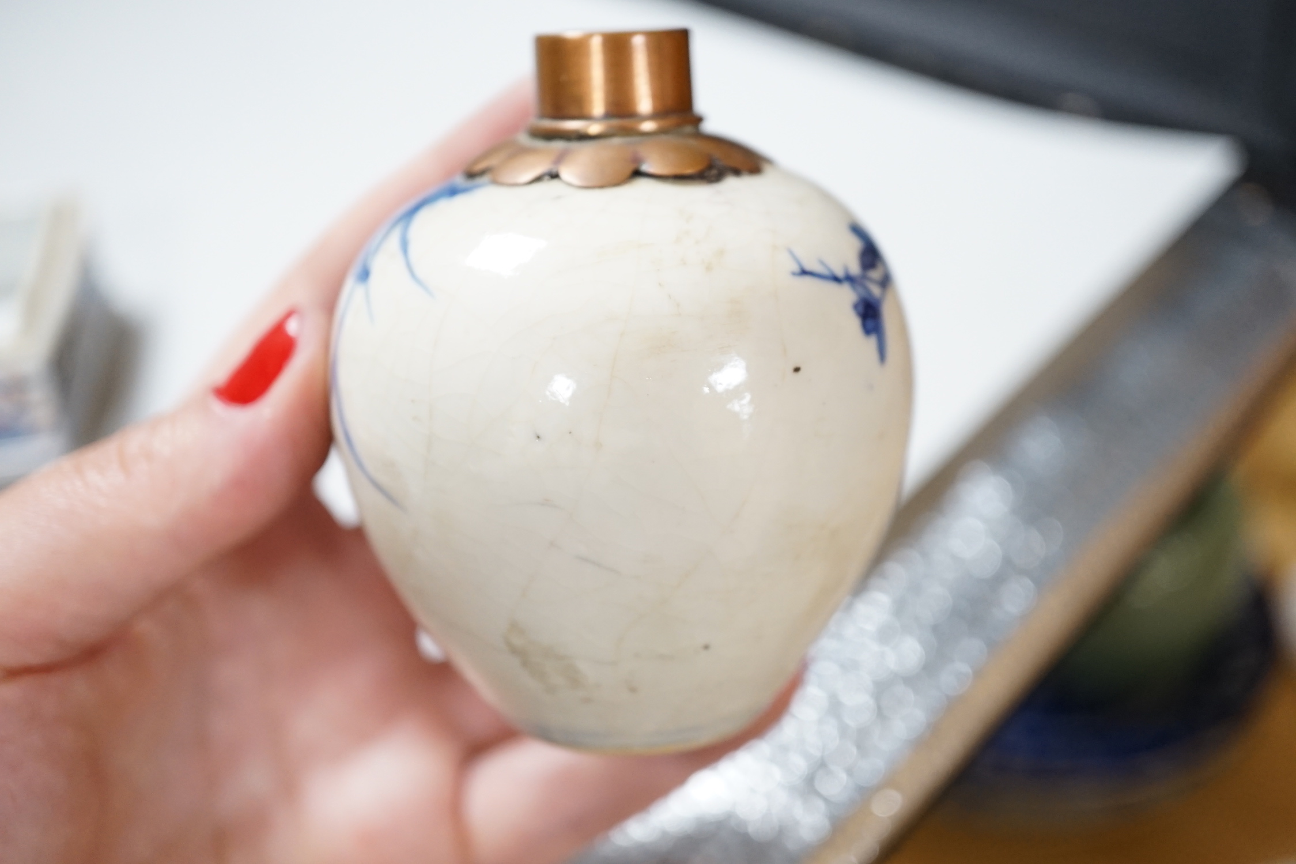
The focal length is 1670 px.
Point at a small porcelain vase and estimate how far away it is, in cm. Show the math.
Location: (622, 408)
Opposite edges: (607, 35), (638, 750)
Size in the image = √((638 − 607)² + (750 − 35)²) = 716 px
Physical size ≈ 10.3 cm
Distance from the camera = focal length × physical size / size in the image = 1670 × 10.3 / 716 = 24.0 cm
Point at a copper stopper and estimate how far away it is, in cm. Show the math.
Location: (613, 83)
Opposite edges: (537, 87), (691, 80)
Size in the image = √((691 − 537)² + (87 − 80)²) = 154 px
Physical size ≈ 2.3 cm
Distance from the camera = focal length × physical size / size in the image = 1670 × 2.3 / 154 = 24.9 cm
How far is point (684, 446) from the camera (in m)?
0.232
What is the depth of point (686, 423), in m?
0.232
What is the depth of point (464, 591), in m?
0.249
